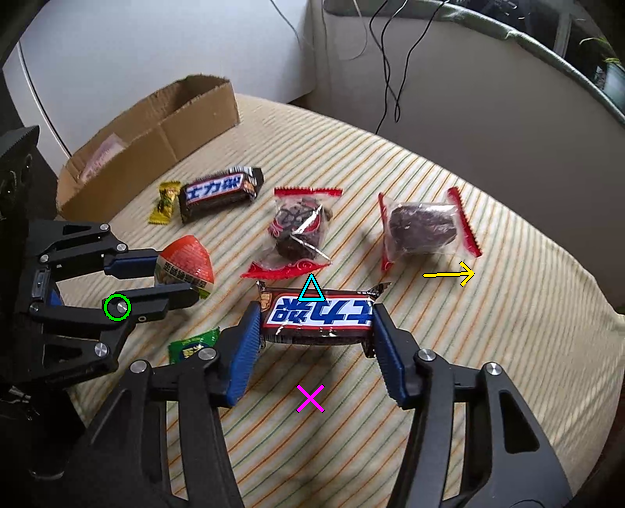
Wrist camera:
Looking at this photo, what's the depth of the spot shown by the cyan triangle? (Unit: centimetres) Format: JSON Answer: {"estimate_cm": 16.0}
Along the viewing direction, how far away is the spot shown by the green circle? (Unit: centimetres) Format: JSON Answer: {"estimate_cm": 9.1}
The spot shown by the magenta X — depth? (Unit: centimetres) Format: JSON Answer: {"estimate_cm": 12.2}
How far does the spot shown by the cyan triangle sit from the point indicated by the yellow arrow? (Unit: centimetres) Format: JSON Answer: {"estimate_cm": 12.4}
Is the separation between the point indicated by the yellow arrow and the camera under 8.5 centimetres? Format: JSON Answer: {"estimate": false}
